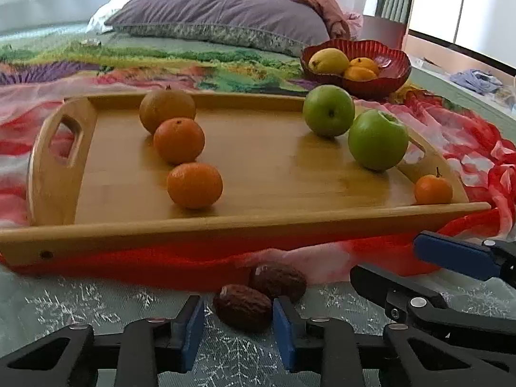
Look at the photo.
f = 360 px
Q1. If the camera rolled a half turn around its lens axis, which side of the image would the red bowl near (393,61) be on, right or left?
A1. left

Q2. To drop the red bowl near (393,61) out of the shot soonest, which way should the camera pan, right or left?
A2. left

